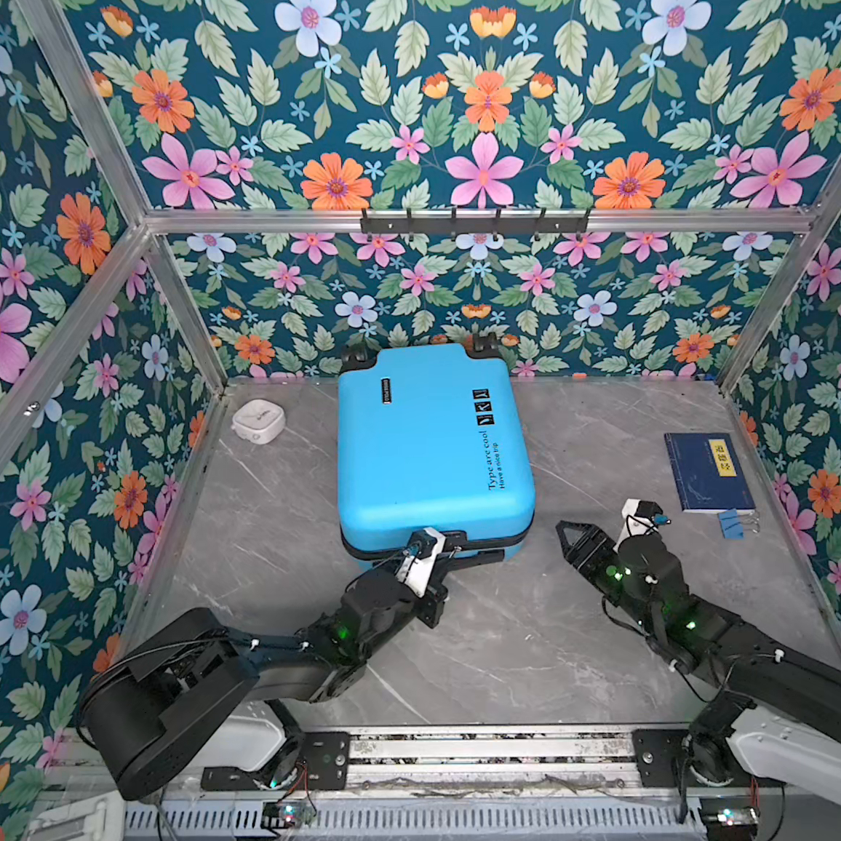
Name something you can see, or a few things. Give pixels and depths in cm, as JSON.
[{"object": "dark blue book", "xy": [708, 466], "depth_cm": 106.3}, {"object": "white round device", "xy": [257, 421], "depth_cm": 110.1}, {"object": "aluminium base rail", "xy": [420, 759], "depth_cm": 76.1}, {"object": "black coat hook rail", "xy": [454, 225], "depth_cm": 93.2}]
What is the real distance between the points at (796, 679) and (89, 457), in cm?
98.9
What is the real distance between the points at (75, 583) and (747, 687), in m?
0.914
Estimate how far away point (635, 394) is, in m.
1.204
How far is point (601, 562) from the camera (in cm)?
74.0
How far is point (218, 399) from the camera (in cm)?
124.2
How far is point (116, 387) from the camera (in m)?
0.909
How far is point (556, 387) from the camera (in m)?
1.217
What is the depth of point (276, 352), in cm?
119.7
